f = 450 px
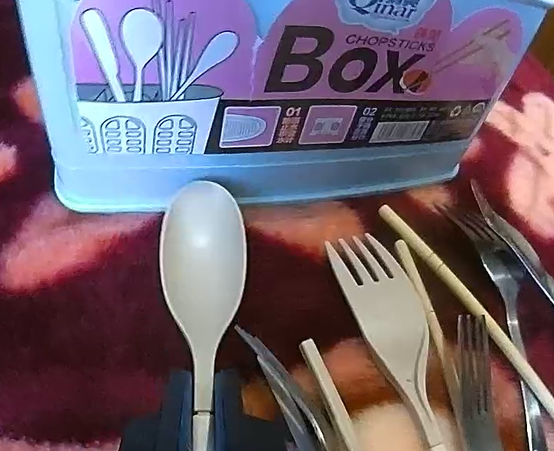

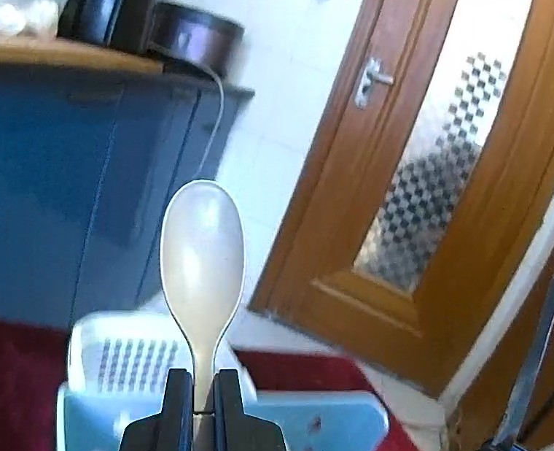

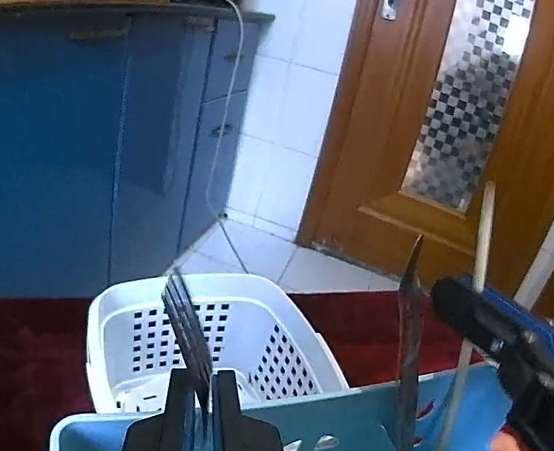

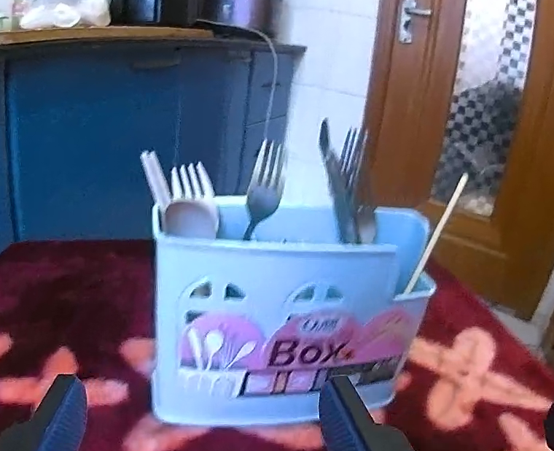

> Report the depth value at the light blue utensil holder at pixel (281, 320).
10.4 inches.
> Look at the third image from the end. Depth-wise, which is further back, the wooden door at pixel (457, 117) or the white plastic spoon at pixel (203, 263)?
The wooden door.
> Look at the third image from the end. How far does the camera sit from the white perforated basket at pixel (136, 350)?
14.0 inches.
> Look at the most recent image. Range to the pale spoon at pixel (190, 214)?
8.7 inches.
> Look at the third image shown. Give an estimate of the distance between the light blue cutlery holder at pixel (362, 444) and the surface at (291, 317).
4.7 inches.
